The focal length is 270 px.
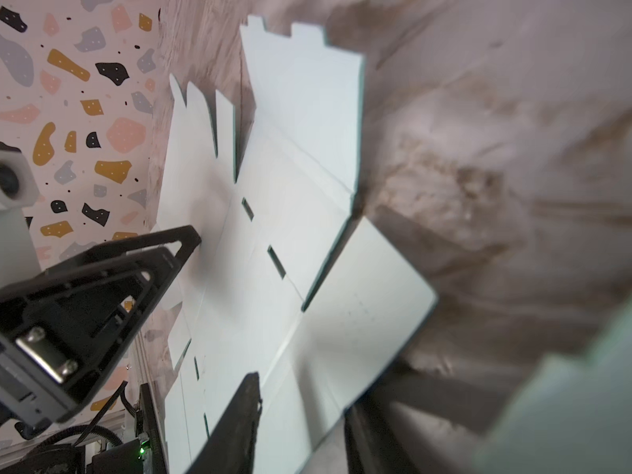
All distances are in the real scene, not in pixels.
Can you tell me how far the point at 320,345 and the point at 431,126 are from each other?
0.261 feet

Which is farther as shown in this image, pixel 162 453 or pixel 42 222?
pixel 42 222

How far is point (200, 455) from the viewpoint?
0.198 ft

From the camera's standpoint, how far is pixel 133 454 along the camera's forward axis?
1.024ft

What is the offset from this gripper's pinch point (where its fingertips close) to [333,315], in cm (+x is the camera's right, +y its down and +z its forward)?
(1.3, -2.2, 0.5)

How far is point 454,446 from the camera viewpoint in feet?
0.24

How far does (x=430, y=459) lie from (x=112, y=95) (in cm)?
58.8

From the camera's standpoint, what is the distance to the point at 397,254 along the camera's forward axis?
0.276ft

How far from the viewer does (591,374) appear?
5.5 centimetres

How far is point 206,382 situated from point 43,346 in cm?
10.7

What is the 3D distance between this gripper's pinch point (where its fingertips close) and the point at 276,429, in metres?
0.04

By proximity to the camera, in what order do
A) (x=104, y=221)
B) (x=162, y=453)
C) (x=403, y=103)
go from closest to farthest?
(x=403, y=103)
(x=162, y=453)
(x=104, y=221)

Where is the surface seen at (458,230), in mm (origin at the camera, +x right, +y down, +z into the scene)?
(37, -2, 73)

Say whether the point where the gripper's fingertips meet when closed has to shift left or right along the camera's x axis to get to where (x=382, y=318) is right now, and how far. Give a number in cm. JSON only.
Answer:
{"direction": "right", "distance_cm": 2.7}

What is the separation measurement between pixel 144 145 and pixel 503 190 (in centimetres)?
57.2

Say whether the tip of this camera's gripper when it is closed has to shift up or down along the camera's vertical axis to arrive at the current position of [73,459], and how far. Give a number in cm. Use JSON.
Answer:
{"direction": "down", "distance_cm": 18.3}

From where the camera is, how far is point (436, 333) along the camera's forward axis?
77mm

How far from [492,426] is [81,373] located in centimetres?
17.1

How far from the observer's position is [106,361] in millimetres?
136

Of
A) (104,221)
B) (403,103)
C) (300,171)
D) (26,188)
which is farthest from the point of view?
(104,221)

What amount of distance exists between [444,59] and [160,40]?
1.511ft

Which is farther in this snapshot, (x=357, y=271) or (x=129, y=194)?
(x=129, y=194)

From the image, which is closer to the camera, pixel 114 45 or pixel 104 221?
pixel 114 45

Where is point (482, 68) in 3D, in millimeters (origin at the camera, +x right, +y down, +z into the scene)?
(41, -39, 69)

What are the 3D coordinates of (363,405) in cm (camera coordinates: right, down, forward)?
(1.3, 4.5, 7.8)

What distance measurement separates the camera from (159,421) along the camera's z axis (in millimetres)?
332

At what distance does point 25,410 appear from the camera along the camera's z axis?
125 mm
